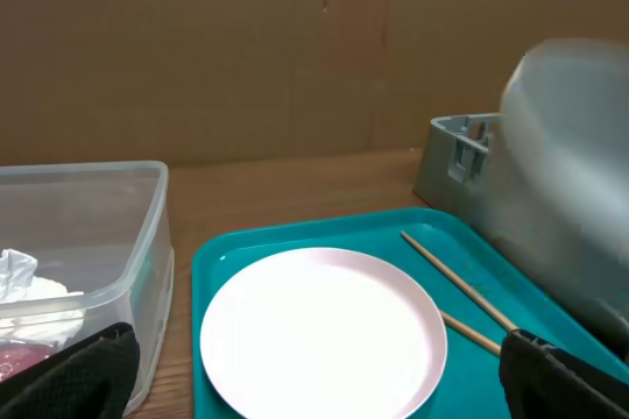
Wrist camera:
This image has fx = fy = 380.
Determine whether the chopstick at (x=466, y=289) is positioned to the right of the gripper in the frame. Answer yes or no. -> yes
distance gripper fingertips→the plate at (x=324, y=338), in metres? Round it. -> 0.22 metres
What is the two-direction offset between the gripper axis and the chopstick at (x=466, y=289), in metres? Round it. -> right 0.14 metres and down 0.15 metres
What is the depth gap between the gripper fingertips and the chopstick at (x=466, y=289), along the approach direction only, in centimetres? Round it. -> 22 centimetres
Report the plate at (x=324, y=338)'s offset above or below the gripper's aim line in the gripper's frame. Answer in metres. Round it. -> down 0.15 metres
